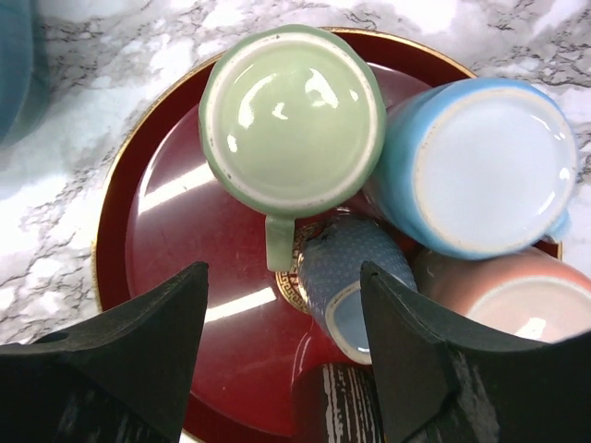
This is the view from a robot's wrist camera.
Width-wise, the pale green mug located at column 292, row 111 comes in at 3 in.
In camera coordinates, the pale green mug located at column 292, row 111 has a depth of 6 in.
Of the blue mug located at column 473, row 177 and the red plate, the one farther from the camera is the red plate.
